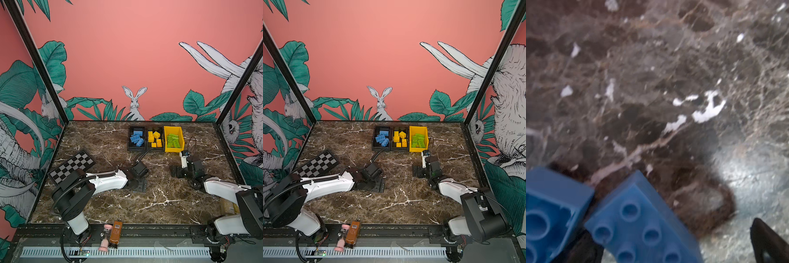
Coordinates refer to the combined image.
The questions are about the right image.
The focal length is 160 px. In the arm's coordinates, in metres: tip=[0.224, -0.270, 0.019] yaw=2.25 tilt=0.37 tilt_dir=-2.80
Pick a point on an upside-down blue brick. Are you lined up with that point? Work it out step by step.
Upside-down blue brick: at (535, 220)
Going straight down, the gripper lands at: (673, 221)
Gap right in the image ≈ -0.066 m
Gap up in the image ≈ 0.016 m
Image right, in the arm's axes = (cos(yaw), sin(yaw)) = (cos(2.25), sin(2.25)) = (-0.628, 0.778)
Image up, in the arm's axes = (-sin(yaw), cos(yaw)) = (-0.778, -0.628)
Move = gap right × image right + gap up × image up = -0.066 × (-0.628, 0.778) + 0.016 × (-0.778, -0.628) = (0.029, -0.061) m
Target = tip + move = (0.224, -0.270) + (0.029, -0.061) = (0.253, -0.331) m
Distance to move = √(0.029² + (-0.061)²) = 0.068 m
Lined up (within 0.02 m)? 0.068 ≥ 0.02, so no
